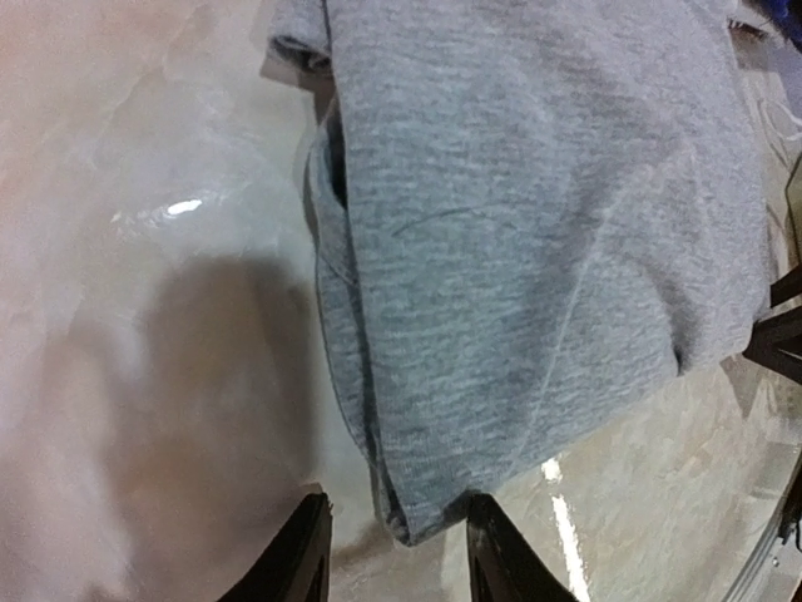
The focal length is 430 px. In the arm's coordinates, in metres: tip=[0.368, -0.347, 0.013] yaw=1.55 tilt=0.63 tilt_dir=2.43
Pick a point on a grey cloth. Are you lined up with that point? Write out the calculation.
Grey cloth: at (544, 247)
Where the gripper would land, going straight down: (399, 515)
Offset right in the picture: about 0.032 m
Offset up in the picture: about 0.064 m
Picture right, in the arm's axes = (cos(yaw), sin(yaw)) = (cos(1.55), sin(1.55)) = (0.021, 1.000)
Picture up, in the arm's axes = (-sin(yaw), cos(yaw)) = (-1.000, 0.021)
Move = offset right * picture right + offset up * picture up = 0.032 * (0.021, 1.000) + 0.064 * (-1.000, 0.021) = (-0.063, 0.033) m
Target = tip + move = (0.368, -0.347) + (-0.063, 0.033) = (0.305, -0.314) m
Length of the move = sqrt((-0.063)^2 + 0.033^2) = 0.071 m
Lined up (within 0.02 m)? 0.071 >= 0.02, so no
